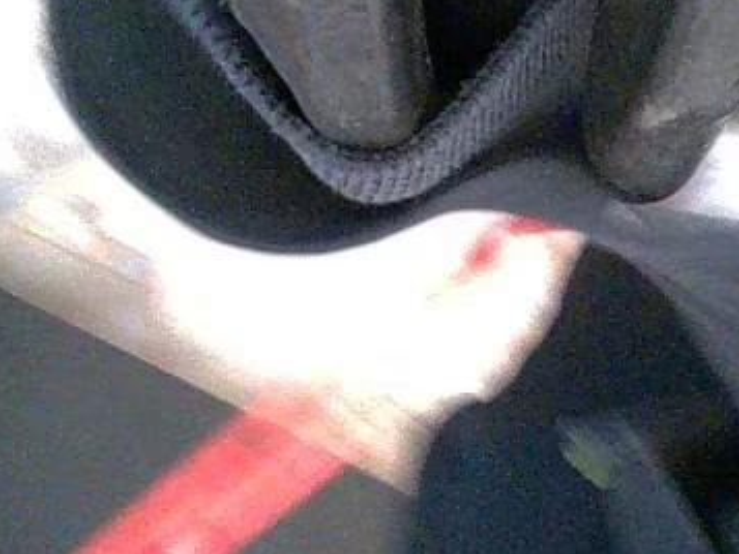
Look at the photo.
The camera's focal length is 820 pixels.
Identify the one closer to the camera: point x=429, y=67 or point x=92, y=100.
Point x=429, y=67.

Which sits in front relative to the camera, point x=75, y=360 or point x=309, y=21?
Point x=309, y=21.

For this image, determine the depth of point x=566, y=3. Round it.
0.08 m.

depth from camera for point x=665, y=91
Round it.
0.07 m.

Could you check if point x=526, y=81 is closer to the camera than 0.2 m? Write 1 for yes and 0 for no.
1

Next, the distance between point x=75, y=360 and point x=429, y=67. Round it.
0.97 m.

